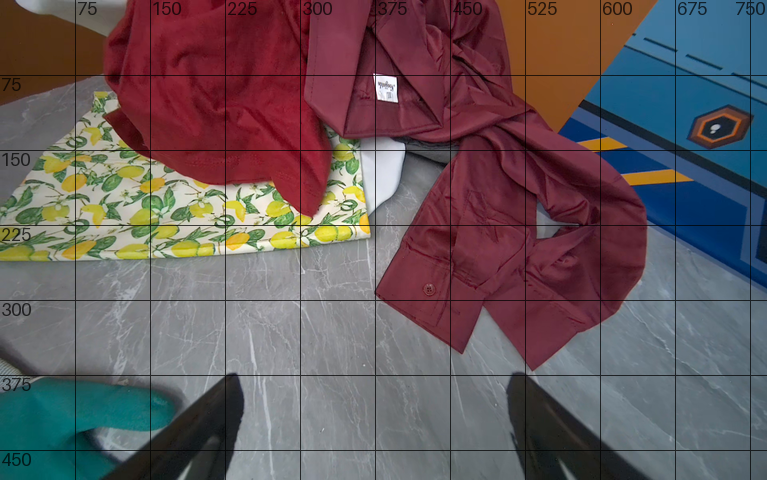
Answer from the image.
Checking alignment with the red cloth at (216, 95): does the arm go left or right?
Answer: Left
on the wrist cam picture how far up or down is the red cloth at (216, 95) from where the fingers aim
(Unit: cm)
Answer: 8.1 centimeters up
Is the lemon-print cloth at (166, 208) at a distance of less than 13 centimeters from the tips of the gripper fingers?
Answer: No
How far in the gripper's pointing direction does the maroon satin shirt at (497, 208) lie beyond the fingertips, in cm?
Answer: 21.8 centimeters
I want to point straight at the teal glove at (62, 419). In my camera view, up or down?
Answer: Down
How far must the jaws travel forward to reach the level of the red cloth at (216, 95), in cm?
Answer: 22.3 centimeters
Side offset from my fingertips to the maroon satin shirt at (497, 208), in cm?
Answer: 14.2 centimeters right
